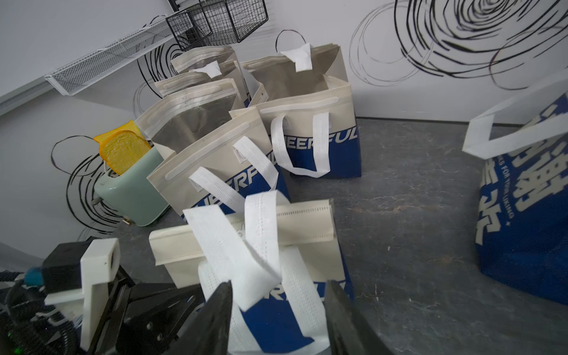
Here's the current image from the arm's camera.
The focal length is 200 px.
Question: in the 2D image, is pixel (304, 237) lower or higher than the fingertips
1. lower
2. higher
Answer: 2

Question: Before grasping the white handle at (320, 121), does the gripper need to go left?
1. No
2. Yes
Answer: 1

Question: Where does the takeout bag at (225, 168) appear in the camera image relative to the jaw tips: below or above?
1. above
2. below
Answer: 1

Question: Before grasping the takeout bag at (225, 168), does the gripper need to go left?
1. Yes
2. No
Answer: 1

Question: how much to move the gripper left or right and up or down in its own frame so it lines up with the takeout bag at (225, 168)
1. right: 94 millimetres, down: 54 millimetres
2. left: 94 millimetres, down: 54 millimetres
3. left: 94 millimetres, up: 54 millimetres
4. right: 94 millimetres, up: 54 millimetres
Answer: 2

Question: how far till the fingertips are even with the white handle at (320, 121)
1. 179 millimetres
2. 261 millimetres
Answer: 2

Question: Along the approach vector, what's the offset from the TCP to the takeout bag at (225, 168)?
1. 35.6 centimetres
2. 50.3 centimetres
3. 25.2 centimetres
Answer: 3

